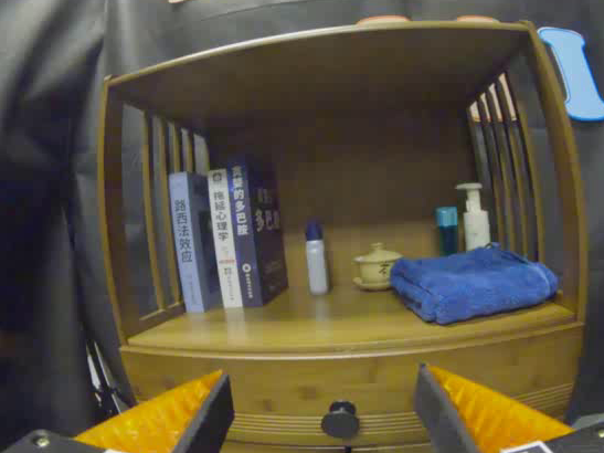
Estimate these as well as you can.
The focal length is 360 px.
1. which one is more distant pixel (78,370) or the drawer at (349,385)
pixel (78,370)
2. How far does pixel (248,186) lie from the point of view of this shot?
about 558 millimetres
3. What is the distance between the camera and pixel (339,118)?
about 680 millimetres
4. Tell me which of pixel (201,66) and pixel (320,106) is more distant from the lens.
pixel (320,106)
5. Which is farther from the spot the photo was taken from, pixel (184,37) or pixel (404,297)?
pixel (184,37)
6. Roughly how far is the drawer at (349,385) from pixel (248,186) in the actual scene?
about 366 millimetres
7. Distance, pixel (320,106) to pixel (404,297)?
about 392 millimetres
